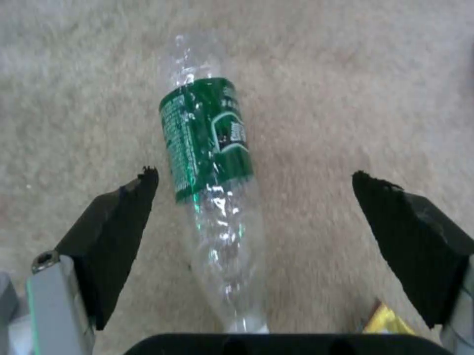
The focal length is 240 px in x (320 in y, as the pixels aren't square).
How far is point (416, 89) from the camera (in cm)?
26.5
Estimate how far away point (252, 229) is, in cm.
17.7
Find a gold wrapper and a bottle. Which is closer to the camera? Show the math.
Gold wrapper: at (384, 322), depth ≈ 21.2 cm
Bottle: at (216, 188), depth ≈ 16.6 cm
Depths: 16.6 < 21.2
Answer: bottle
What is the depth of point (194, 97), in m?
0.169
